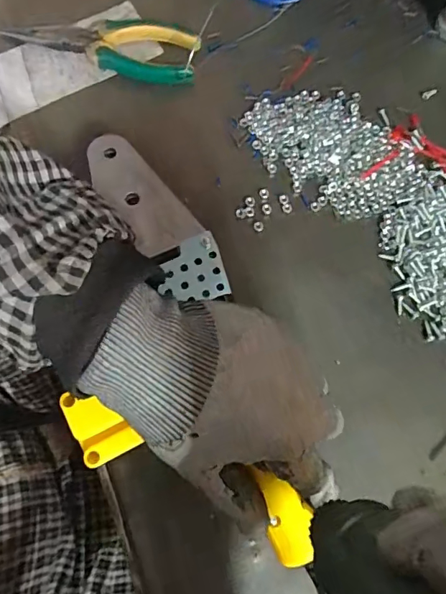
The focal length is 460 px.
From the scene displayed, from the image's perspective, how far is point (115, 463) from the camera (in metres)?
0.31

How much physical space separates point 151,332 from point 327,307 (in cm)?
15.4

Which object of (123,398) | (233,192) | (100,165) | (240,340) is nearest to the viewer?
(123,398)

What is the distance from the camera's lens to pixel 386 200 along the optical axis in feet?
1.12

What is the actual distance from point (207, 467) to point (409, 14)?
1.332 ft

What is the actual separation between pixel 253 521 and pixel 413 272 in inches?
7.78

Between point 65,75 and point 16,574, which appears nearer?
point 16,574

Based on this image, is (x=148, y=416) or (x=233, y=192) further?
(x=233, y=192)

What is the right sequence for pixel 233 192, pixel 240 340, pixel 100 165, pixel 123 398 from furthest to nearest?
pixel 233 192, pixel 100 165, pixel 240 340, pixel 123 398

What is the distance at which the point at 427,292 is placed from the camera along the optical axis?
12.71 inches

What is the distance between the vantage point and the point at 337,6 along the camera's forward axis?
0.40m

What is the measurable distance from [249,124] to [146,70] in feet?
0.30

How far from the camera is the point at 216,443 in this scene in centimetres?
21.2

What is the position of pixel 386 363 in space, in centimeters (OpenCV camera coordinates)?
(11.2, 4.5, 31.6)

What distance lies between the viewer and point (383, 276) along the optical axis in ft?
1.08

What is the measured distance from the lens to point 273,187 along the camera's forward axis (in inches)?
13.40

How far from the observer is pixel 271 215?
13.20 inches

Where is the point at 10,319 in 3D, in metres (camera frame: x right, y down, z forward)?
(-0.091, 0.010, 0.198)

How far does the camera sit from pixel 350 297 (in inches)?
12.72

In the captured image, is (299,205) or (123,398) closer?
(123,398)

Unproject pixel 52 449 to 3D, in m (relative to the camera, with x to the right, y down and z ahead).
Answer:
(-0.147, 0.131, 0.401)

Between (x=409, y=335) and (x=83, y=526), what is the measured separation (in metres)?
0.31

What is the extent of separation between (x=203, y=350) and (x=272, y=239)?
0.14 metres
